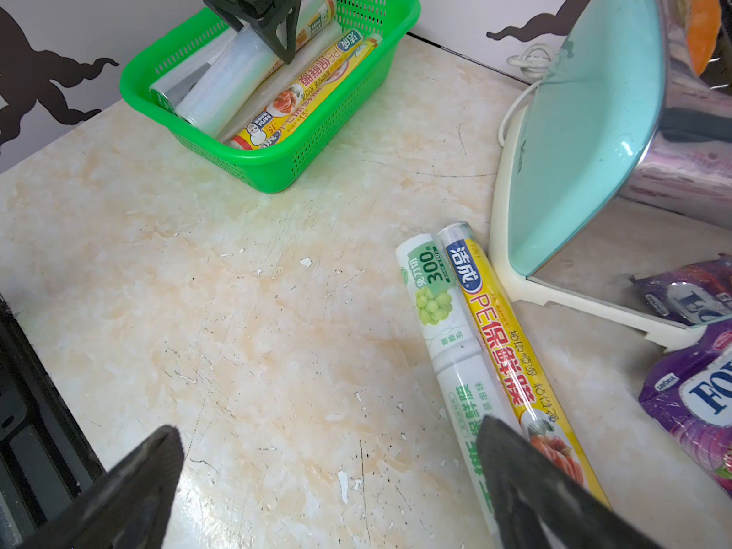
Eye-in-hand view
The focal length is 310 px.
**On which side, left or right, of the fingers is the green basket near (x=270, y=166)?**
Left

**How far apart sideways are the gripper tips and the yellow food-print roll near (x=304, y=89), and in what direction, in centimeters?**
Left: 3.8 cm

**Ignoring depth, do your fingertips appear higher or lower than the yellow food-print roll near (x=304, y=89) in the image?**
Lower

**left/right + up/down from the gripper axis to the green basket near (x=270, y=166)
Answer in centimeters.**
Left: 6.7 cm, up: 2.6 cm

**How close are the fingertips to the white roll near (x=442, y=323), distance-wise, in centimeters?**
Roughly 20.5 cm

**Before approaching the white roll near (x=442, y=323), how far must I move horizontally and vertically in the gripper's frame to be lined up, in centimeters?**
Right: 9.9 cm, down: 7.8 cm

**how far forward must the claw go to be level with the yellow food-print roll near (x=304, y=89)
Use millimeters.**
Roughly 427 mm

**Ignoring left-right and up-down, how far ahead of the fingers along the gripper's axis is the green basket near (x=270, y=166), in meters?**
Roughly 0.285 m

